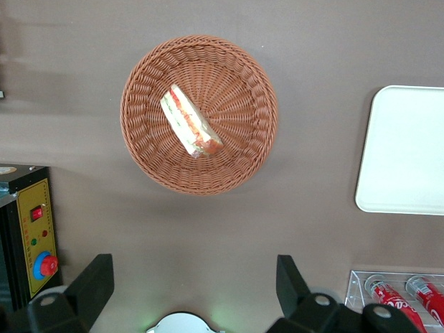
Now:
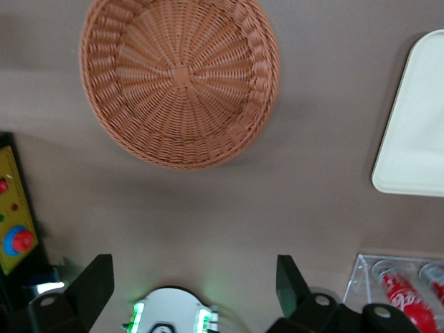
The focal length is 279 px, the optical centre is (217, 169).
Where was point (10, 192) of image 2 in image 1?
[43, 219]
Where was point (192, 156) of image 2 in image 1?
[207, 183]
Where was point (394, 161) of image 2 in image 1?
[372, 185]
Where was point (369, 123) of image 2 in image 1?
[349, 154]
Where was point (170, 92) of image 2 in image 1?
hidden
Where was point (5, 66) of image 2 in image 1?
[53, 112]
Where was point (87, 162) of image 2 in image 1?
[113, 192]
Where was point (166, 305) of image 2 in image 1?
[178, 329]
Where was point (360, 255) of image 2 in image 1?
[353, 271]
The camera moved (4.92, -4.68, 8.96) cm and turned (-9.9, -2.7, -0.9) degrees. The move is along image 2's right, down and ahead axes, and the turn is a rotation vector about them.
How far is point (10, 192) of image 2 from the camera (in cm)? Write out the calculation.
In image 1: (43, 219)
Lens distortion: small
Without the rotation = (43, 219) rotated by (9.9, 2.7, 0.9) degrees = (63, 167)
Disparity in x = 63 − 10 = 53 px
Pixels from centre = 63 − 217 = -154 px
Depth = (focal length × move right − pixels from centre × move ahead) ÷ disparity = (279 × 4.92 − (-154) × 8.96) ÷ 53 = (1372.68 − (-1379.84)) ÷ 53 = 2752.52 ÷ 53 = 51.9 cm
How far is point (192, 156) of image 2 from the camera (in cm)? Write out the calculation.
In image 1: (207, 183)
Lens distortion: small
Without the rotation = (207, 183) rotated by (9.9, 2.7, 0.9) degrees = (220, 135)
Disparity in x = 220 − 192 = 28 px
Pixels from centre = 220 − 217 = 3 px
Depth = (focal length × move right − pixels from centre × move ahead) ÷ disparity = (279 × 4.92 − 3 × 8.96) ÷ 28 = (1372.68 − 26.88) ÷ 28 = 1345.8 ÷ 28 = 48.1 cm
